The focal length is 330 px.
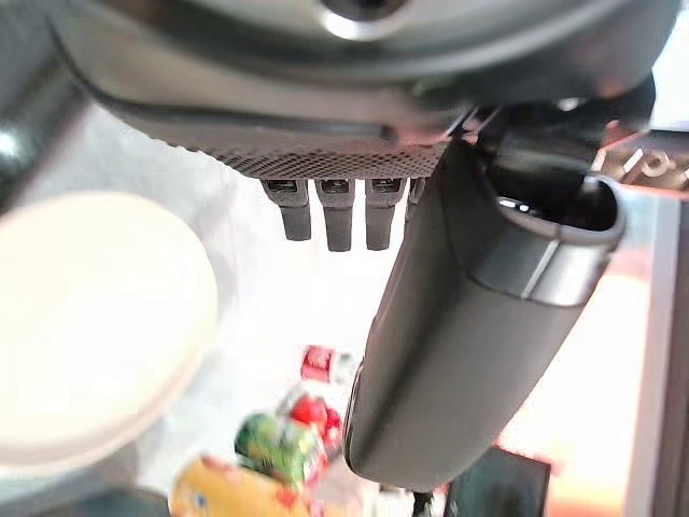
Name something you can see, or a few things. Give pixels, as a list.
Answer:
- plate [87,324]

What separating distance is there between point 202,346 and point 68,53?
311 millimetres

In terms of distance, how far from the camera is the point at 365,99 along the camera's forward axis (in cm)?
4.7

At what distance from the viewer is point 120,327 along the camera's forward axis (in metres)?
0.25

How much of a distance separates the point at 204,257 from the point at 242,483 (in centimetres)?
24.0

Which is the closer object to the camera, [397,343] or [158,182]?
[397,343]

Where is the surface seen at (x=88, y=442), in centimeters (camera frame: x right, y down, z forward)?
(-19.9, 12.4, 23.9)

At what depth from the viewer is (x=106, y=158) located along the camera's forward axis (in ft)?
0.78

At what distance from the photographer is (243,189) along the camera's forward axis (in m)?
0.37

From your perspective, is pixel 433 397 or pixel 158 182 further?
pixel 158 182

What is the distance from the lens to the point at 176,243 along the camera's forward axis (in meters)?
0.27

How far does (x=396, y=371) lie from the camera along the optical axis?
71 millimetres

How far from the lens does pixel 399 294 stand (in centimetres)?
6.7

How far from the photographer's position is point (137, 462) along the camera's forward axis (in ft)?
1.02

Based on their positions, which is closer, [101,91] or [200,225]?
[101,91]

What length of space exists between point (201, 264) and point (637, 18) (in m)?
0.32

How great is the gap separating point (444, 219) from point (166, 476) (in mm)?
421

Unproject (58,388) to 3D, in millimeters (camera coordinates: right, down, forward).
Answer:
(-200, 77, 217)
